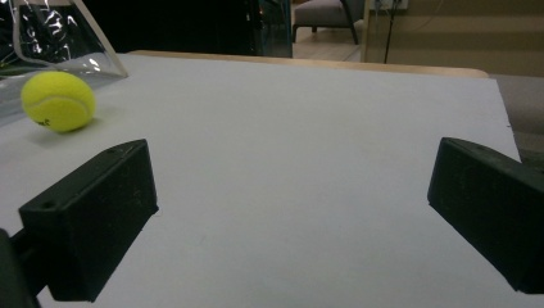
Input: Give an estimate of the distance between the point at (341, 46) and the point at (250, 37). (Unit: m)
Output: 1.726
Input: How much distance separates the camera from the point at (521, 220), in m?
Output: 0.063
Input: Depth-wise, which is further back, the point at (264, 68) or the point at (295, 266)?
Output: point at (264, 68)
Input: Depth check: is the point at (365, 72) in front of the point at (249, 40) from the camera's point of view? (Y/N)
Output: Y
Input: Give the depth of the point at (250, 37) relative to the camera. (Unit: m)
Output: 1.661
